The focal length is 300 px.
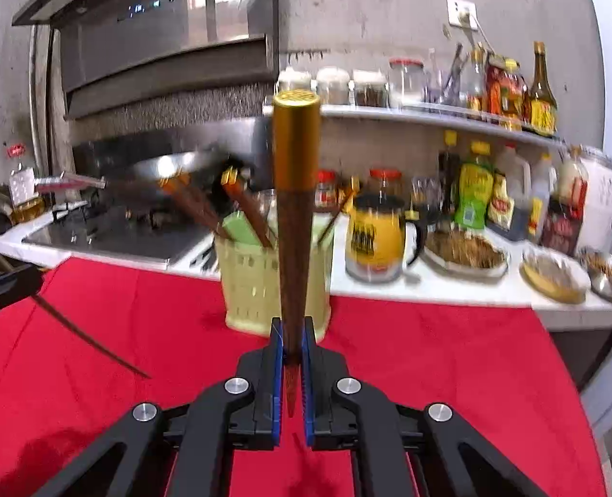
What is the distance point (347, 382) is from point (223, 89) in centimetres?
87.9

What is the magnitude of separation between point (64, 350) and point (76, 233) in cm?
51.1

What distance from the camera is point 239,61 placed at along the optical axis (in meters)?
0.683

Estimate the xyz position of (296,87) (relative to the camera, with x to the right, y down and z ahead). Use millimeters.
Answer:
(-18, -386, 637)

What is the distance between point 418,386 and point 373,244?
0.229m

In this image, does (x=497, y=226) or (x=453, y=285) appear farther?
(x=497, y=226)

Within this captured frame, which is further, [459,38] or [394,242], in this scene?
[459,38]

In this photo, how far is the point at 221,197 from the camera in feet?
2.745

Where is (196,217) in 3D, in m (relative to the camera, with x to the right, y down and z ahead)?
(-0.119, -0.034, 0.308)

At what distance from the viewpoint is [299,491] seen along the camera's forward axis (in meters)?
0.191

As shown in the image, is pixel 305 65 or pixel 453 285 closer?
pixel 453 285

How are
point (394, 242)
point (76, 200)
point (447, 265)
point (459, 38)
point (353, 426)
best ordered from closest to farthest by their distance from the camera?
1. point (353, 426)
2. point (394, 242)
3. point (447, 265)
4. point (459, 38)
5. point (76, 200)

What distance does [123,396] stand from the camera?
0.261 meters

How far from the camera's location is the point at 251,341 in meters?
0.364

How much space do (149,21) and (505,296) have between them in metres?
1.159

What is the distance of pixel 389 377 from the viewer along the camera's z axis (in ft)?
1.019

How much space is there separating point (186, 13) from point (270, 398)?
95.1cm

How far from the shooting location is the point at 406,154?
0.748m

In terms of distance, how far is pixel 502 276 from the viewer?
508 millimetres

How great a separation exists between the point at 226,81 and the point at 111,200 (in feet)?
1.861

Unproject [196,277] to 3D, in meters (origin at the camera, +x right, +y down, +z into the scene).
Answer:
(-0.193, 0.051, 0.497)

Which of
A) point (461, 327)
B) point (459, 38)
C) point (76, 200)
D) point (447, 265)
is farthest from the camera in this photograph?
point (76, 200)

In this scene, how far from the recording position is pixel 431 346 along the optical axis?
1.152 ft
